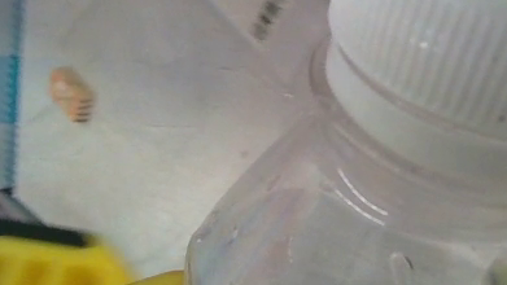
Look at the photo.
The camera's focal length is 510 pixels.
The small tan wooden block at pixel 70,91 — how wide is it in reality?
A: 0.036 metres
B: 0.006 metres
C: 0.011 metres
D: 0.020 metres
Answer: A: 0.036 metres
How far away from the viewer does the small tan wooden block at pixel 70,91 sit?
A: 0.248 metres
B: 0.937 metres
C: 0.127 metres
D: 0.482 metres
Answer: D: 0.482 metres
